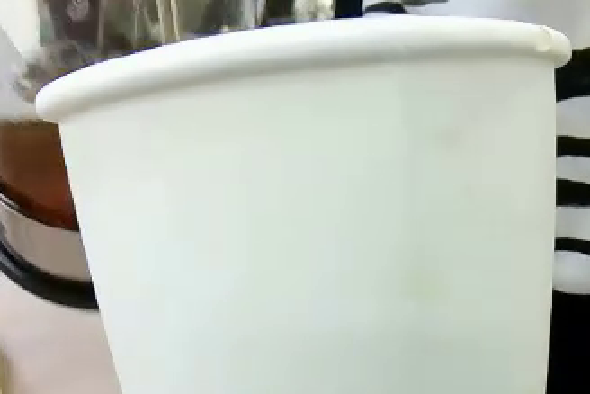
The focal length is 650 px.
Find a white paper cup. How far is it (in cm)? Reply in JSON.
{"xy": [315, 202], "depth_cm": 7.1}
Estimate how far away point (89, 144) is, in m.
0.076
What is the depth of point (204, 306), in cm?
7.7
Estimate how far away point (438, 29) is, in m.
0.067
